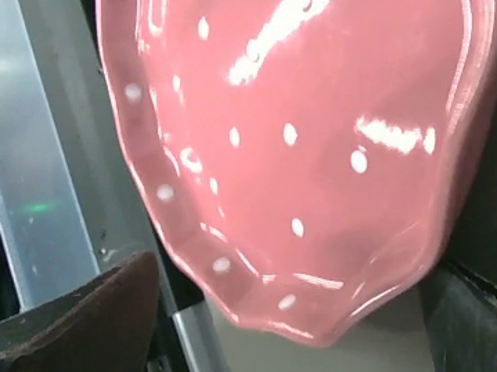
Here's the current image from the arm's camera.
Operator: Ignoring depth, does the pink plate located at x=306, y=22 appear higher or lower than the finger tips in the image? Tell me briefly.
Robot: The pink plate located at x=306, y=22 is higher in the image.
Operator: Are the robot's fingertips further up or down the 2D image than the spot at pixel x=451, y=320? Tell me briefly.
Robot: In the 2D image, the robot's fingertips appear further up.
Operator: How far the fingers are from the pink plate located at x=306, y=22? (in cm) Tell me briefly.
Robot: 6.8 centimeters away.
